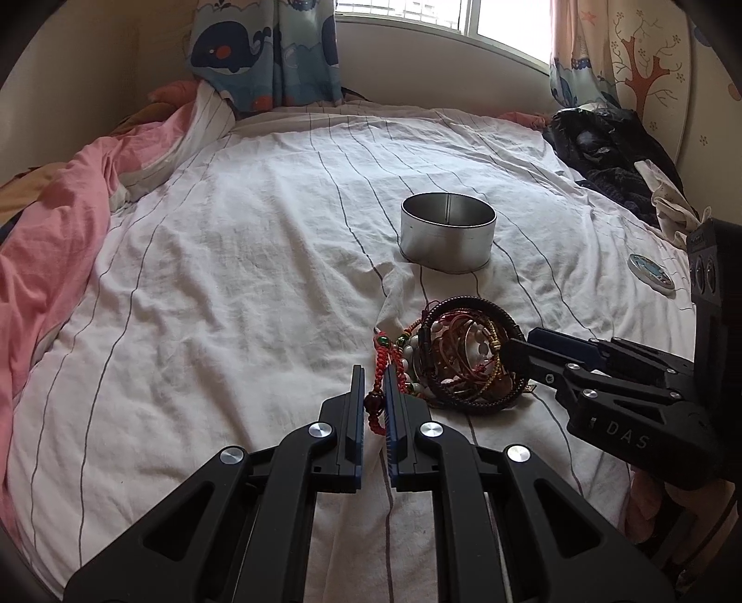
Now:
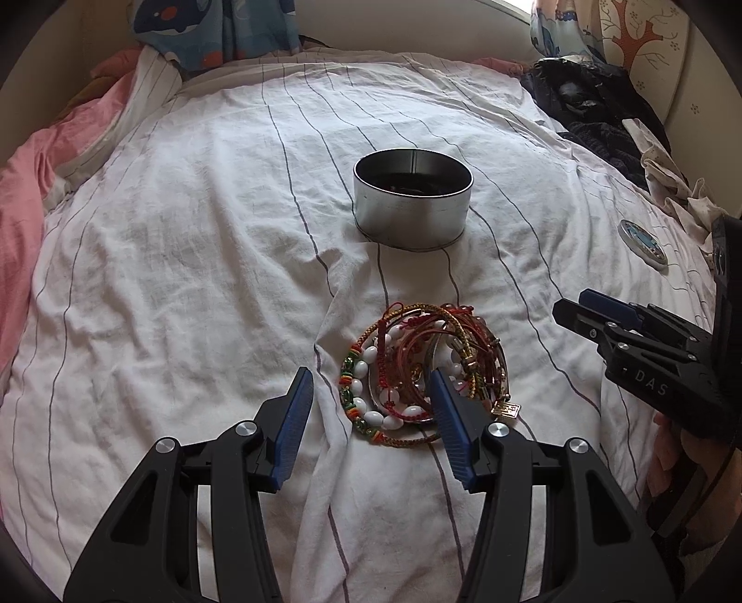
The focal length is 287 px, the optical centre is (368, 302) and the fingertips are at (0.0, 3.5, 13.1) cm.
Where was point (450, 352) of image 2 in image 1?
[477, 347]
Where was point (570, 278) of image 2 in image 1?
[579, 300]
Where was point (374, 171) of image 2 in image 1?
[416, 210]
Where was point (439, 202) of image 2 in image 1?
[470, 232]
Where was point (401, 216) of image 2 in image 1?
[439, 243]
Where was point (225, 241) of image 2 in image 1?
[296, 251]
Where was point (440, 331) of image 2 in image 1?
[472, 329]
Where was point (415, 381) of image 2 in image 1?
[452, 364]
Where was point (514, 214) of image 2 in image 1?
[531, 249]
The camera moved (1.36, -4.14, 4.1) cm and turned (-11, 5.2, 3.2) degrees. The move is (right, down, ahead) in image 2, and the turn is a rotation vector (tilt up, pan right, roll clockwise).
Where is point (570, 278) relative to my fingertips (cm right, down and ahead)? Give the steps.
Match in image 1: (579, 300)
Lens distortion: noticeable, but triangulation still works here
Without the rotation = (579, 300) rotated by (11, -5.2, -3.2) degrees = (544, 235)
Shift in y = 235 − 278 = -43 px
Pixels from centre = 235 − 302 = -67 px
Depth = (focal length × move down − pixels from centre × move ahead) / shift = (287 × (-4.14) − (-67) × 4.1) / (-43) = (-1188.18 − (-274.7)) / (-43) = -913.48 / (-43) = 21.2 cm
Right of the camera ≈ 18.2 cm
Down from the camera ≈ -2.2 cm
Offset = (right, down, depth) − fingertips = (18.2, -2.2, 21.2) − (0.0, 3.5, 13.1) = (18.2, -5.7, 8.1) cm
Between the fingers? no
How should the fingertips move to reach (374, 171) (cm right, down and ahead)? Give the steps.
Match in image 1: (416, 210)
Lens distortion: too large to triangulate
Depth by eye ≈ 23.7 cm
Right of the camera ≈ 0.5 cm
Down from the camera ≈ -11.7 cm
Offset = (right, down, depth) − fingertips = (0.5, -11.7, 23.7) − (0.0, 3.5, 13.1) = (0.5, -15.2, 10.6) cm
Between the fingers? no
